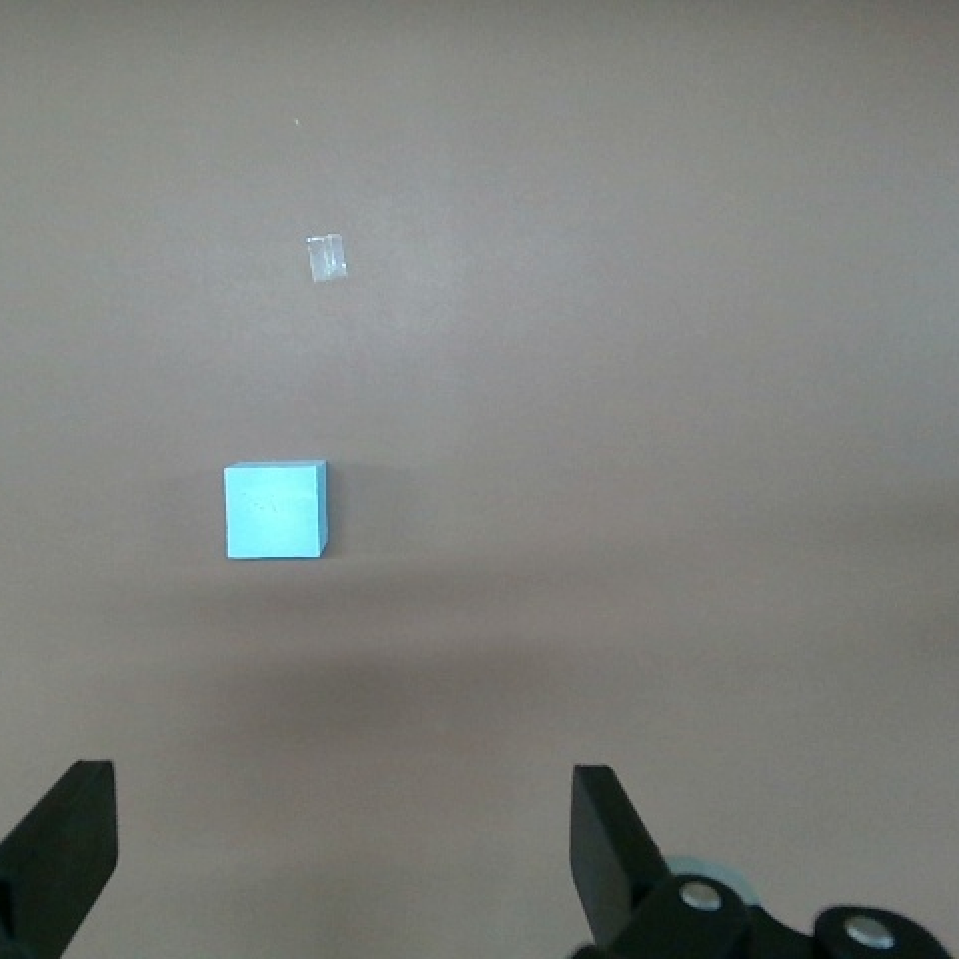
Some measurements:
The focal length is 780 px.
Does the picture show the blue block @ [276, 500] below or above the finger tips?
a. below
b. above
b

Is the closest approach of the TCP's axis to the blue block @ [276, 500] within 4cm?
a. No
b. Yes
a

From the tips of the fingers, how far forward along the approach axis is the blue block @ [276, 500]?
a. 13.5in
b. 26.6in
a

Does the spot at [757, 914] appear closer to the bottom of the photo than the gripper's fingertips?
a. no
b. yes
b

